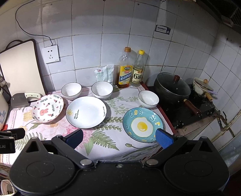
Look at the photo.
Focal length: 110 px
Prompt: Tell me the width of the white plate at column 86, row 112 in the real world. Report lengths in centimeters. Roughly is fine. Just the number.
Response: 21

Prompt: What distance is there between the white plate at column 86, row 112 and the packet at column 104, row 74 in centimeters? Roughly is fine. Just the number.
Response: 24

